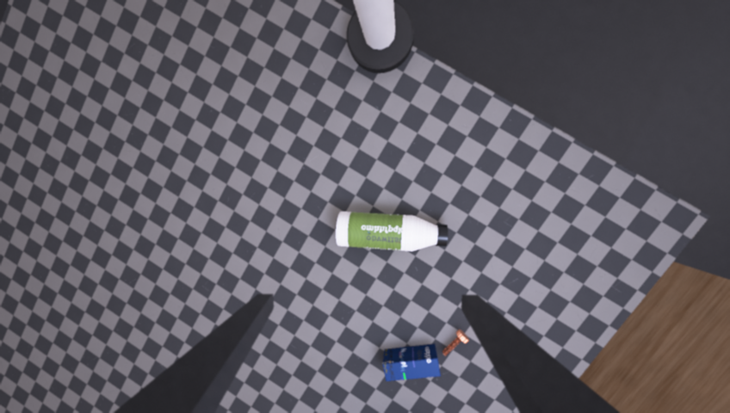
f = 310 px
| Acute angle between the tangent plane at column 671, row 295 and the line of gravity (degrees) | 0° |
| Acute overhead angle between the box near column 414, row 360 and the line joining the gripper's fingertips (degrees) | 11° |
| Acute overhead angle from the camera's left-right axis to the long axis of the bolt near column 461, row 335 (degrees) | 49° |
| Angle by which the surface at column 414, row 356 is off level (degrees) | 89° |
